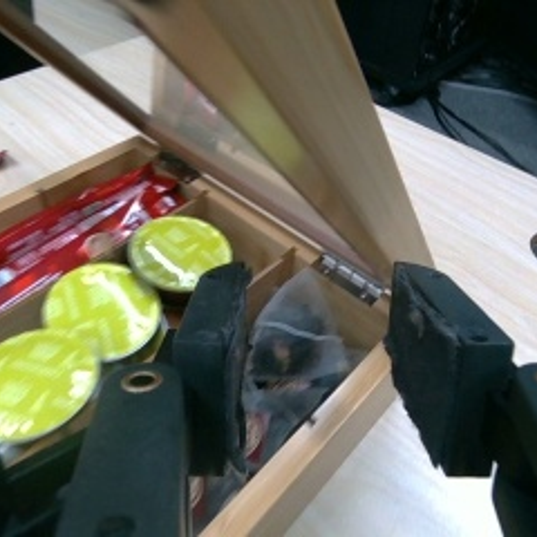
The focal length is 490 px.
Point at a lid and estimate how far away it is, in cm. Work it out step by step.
Position in the image: (101, 305)
Endpoints: (60, 280), (151, 334)
Size in the image = sqrt((151 - 60)**2 + (334 - 280)**2) = 106 px
Actual size ~ 5.2 cm
Depth = focal length * actual size / size in the image = 490 * 5.2 / 106 = 24.0 cm
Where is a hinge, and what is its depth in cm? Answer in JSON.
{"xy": [359, 285], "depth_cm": 24.9}
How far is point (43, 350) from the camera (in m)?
0.206
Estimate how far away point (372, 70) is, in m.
1.780
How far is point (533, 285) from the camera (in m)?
0.357
